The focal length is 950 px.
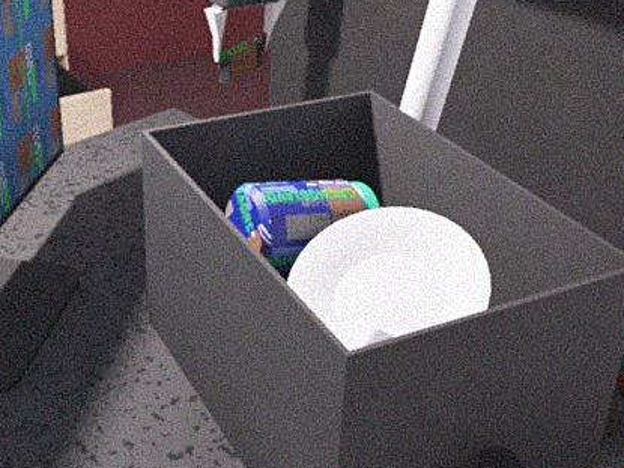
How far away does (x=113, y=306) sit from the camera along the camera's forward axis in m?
1.023

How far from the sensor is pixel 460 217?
911 millimetres

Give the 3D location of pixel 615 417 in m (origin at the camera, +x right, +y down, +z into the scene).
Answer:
(0.283, 0.171, 0.916)

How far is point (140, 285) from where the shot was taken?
106.1 centimetres

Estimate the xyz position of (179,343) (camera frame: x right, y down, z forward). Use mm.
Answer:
(-129, 107, 925)

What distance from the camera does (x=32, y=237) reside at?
1137 millimetres

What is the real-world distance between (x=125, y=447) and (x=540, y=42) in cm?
78.5

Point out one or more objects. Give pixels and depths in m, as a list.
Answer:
- card (239, 59): 1.414 m

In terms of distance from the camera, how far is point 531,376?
72.4cm

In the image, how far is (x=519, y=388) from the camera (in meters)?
0.724

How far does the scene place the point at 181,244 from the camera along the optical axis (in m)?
0.859

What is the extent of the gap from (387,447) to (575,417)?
0.187m

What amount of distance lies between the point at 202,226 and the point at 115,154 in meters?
0.586

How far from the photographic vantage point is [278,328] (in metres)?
0.701
